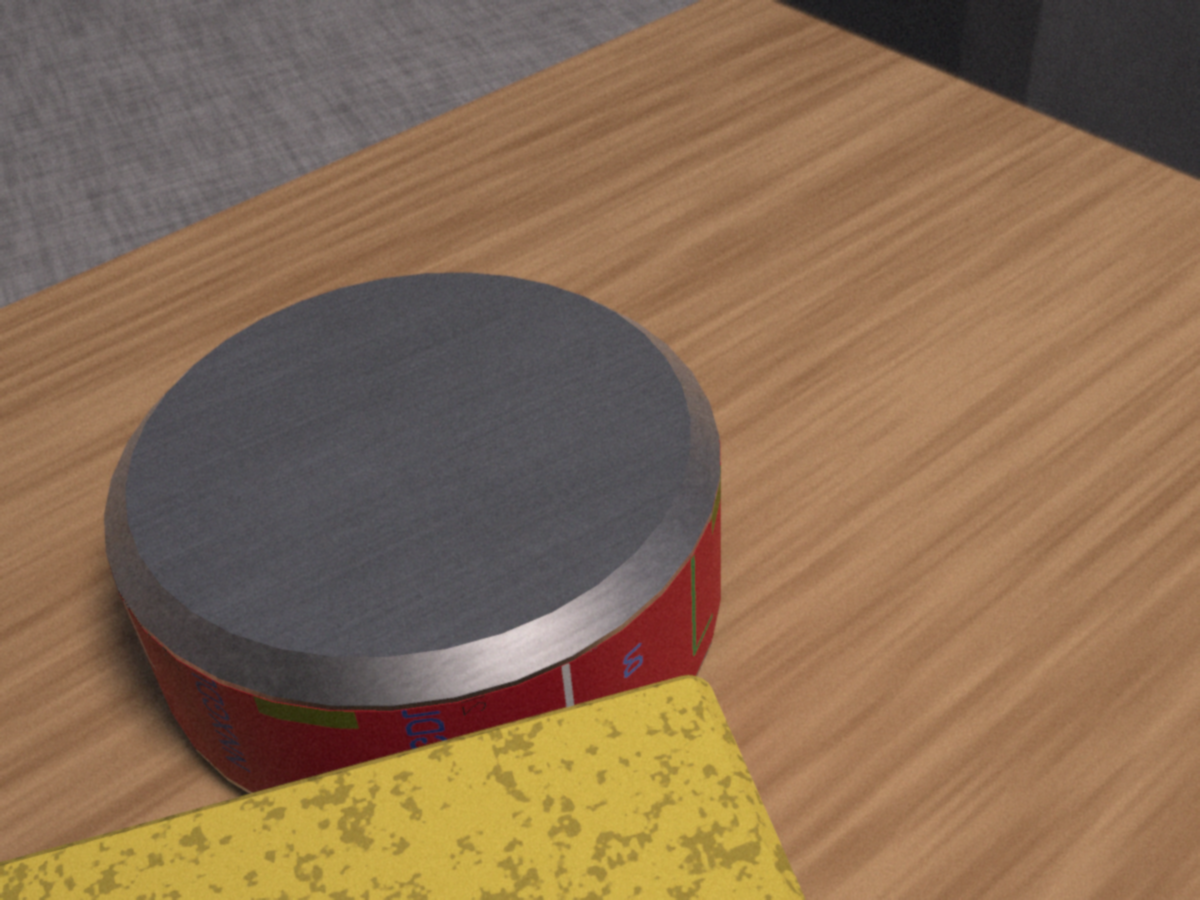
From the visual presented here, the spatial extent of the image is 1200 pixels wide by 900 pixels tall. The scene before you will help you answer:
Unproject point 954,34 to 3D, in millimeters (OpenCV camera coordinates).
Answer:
(560, -656, 2175)

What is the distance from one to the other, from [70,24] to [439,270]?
16.8 centimetres

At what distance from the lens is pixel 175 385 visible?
0.200 metres

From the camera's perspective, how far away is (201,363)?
20.4 cm

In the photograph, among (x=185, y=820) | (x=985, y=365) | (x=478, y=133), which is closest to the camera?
(x=185, y=820)

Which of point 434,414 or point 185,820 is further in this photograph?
point 434,414

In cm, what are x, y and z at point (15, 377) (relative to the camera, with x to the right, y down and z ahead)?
(-11.1, -1.4, 26.1)

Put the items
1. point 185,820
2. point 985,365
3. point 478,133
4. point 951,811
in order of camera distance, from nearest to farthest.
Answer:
1. point 185,820
2. point 951,811
3. point 985,365
4. point 478,133

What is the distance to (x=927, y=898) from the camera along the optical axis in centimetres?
17.2

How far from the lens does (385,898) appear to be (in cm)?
14.0

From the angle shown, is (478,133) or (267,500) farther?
(478,133)

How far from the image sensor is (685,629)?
0.601 feet

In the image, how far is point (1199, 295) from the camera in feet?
0.847

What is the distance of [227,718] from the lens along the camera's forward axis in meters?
0.171

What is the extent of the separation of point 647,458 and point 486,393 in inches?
1.06

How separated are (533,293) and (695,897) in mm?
103

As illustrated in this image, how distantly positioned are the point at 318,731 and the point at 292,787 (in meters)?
0.015

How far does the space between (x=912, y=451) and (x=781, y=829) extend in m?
0.077

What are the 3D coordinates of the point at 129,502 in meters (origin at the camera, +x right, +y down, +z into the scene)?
(-0.062, 0.007, 0.182)

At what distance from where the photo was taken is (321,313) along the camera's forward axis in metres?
0.211

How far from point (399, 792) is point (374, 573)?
31mm

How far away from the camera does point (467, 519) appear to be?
176mm
